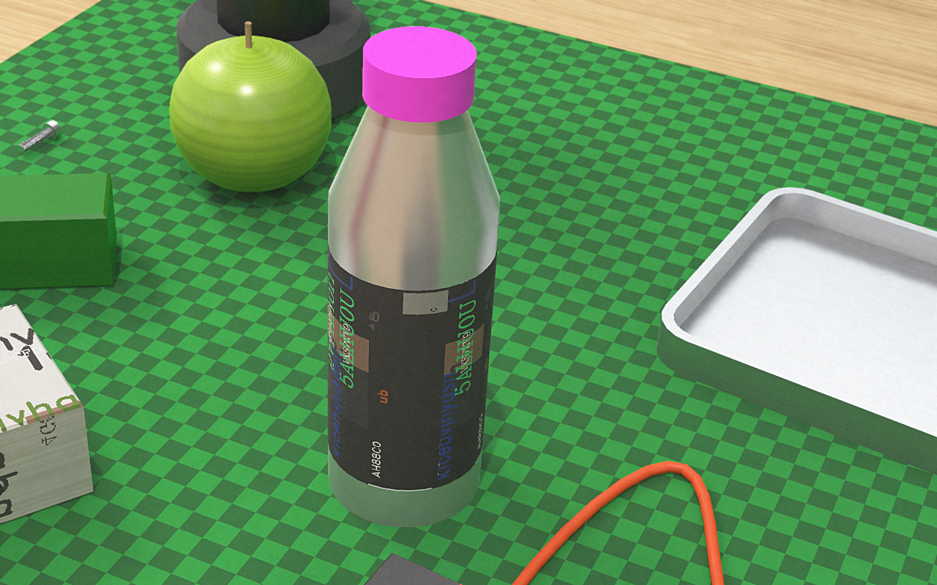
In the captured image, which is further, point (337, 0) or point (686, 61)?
point (686, 61)

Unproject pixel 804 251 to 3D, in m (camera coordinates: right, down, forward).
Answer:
(0.131, -0.016, 0.618)

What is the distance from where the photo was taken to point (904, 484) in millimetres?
514

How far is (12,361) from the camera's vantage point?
48.5cm

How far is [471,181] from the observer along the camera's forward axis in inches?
16.89

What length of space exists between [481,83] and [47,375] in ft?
0.995

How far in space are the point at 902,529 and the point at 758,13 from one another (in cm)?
196.9

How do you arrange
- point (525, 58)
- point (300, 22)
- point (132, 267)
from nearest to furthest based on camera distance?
point (132, 267) → point (300, 22) → point (525, 58)

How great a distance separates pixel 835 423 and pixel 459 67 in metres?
0.200

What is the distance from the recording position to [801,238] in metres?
0.626

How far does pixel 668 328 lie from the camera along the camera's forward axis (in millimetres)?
552

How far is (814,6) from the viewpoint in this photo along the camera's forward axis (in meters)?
2.409

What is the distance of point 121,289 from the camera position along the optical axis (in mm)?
580

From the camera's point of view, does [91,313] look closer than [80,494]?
No

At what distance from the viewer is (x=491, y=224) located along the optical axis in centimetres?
43.8

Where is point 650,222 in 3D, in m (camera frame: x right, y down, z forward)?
(0.073, -0.028, 0.636)

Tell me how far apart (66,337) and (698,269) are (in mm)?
229

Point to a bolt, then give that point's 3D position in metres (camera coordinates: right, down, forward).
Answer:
(47,132), at (-0.175, -0.066, 0.659)
